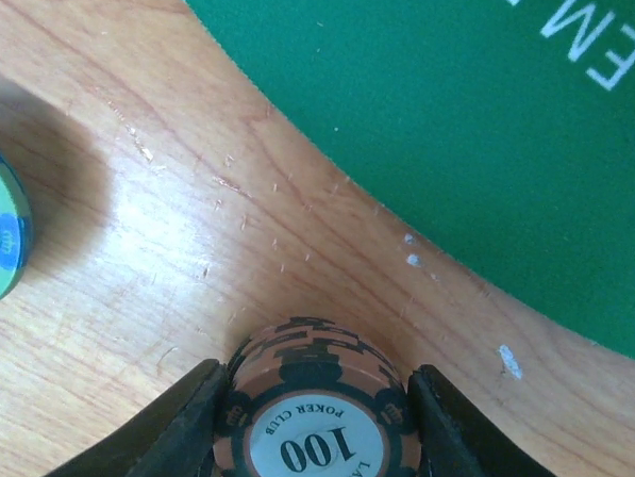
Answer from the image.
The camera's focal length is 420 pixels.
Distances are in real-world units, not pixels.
Question: Can you measure the spot at x=331, y=211 to the spot at x=127, y=119?
Answer: They're about 0.047 m apart.

Question: Can you measure the spot at x=488, y=228 to the spot at x=227, y=144?
Answer: They're about 0.058 m apart.

Question: Can you measure the spot at x=193, y=330 to the spot at x=488, y=208?
Answer: They're about 0.073 m apart.

Question: Tell me how far into the scene the spot at x=127, y=119 sits, measured from the camera.
Answer: Somewhere near 0.088 m.

Question: How far is the spot at x=488, y=228 from me, looking through this camera?
Answer: I'd estimate 0.088 m.

